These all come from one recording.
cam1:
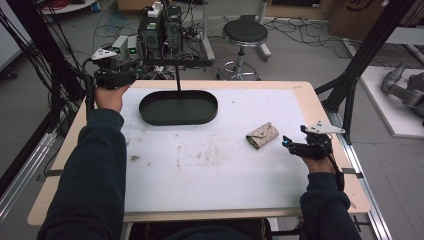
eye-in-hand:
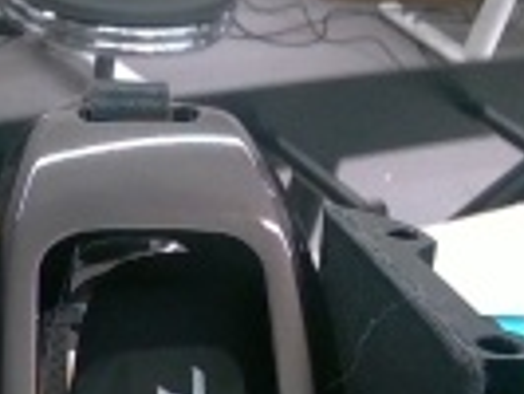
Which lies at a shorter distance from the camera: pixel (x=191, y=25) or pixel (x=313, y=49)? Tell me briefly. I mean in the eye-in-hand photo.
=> Between pixel (x=191, y=25) and pixel (x=313, y=49), the lens is nearest to pixel (x=191, y=25).
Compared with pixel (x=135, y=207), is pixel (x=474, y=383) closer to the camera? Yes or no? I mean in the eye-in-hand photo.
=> Yes.
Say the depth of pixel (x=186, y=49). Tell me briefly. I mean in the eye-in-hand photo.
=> Seen from the camera, pixel (x=186, y=49) lies at a depth of 108.4 centimetres.
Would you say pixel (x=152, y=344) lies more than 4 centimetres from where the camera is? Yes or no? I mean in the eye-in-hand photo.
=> Yes.
